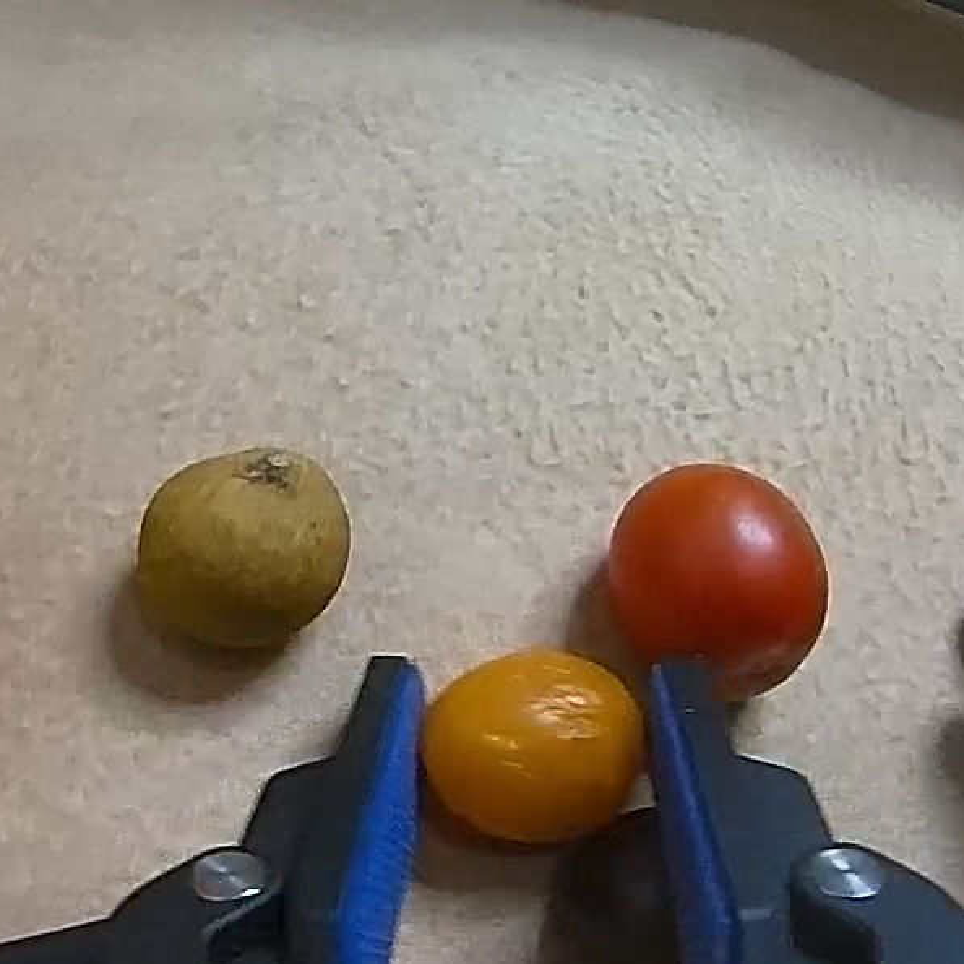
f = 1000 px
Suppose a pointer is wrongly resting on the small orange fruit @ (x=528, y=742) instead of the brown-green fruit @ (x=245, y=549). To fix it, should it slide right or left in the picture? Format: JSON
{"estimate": "left"}
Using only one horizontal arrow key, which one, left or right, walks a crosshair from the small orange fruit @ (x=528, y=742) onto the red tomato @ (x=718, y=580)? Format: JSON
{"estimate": "right"}
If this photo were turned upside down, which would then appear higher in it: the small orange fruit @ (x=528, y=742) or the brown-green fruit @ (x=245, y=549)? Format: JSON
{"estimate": "the small orange fruit"}
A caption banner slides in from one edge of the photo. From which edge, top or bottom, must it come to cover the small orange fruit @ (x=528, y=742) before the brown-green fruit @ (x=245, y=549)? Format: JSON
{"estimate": "bottom"}
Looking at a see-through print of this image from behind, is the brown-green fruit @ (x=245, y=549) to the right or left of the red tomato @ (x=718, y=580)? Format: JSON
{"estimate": "right"}
